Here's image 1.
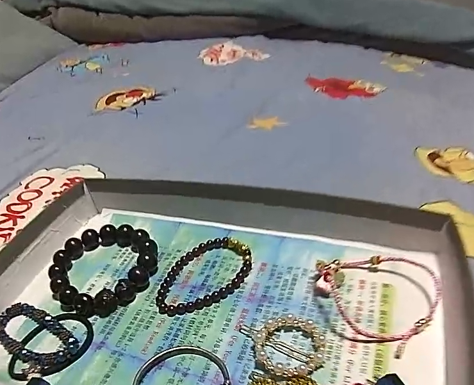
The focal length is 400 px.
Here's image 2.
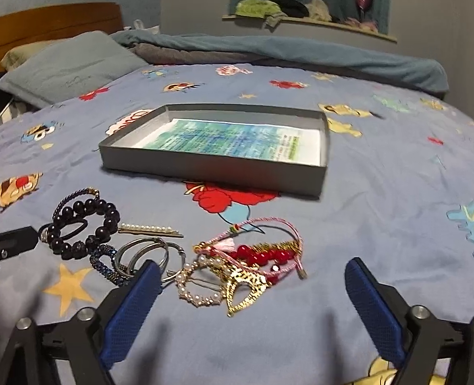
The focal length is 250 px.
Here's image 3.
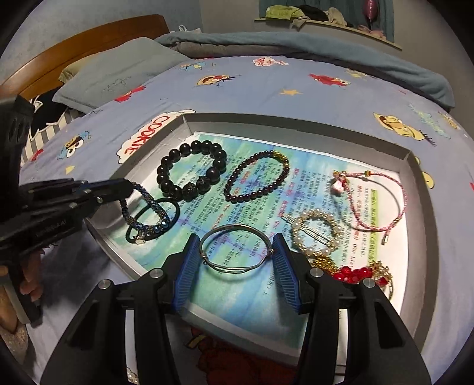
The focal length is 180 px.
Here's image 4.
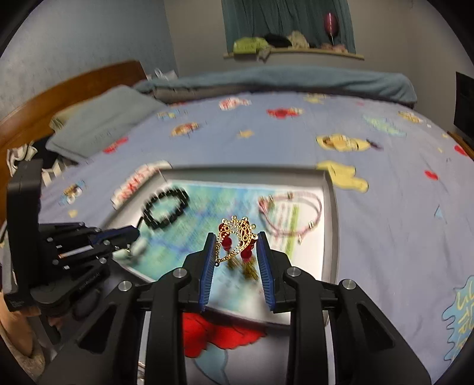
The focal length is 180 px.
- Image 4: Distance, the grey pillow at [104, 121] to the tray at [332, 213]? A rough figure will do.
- 39 in
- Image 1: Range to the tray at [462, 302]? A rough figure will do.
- 7 in
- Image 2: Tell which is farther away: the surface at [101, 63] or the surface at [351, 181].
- the surface at [101, 63]
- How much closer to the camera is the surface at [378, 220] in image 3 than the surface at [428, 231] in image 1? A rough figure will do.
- 5 in
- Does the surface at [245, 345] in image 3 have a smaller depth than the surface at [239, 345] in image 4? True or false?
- true
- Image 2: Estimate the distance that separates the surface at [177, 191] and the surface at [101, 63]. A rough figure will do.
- 40 in
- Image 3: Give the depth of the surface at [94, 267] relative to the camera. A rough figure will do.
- 5 in
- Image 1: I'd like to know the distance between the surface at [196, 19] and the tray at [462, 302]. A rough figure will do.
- 39 in
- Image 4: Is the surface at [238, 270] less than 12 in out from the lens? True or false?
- true
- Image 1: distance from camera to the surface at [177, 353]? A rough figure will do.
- 8 in
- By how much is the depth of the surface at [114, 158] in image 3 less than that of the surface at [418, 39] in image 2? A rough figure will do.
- 49 in
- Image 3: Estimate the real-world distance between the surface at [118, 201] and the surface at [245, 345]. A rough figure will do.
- 7 in
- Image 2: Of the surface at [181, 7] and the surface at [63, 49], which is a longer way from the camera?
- the surface at [181, 7]
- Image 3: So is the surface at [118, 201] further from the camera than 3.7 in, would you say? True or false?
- true
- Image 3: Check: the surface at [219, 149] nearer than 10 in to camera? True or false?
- true
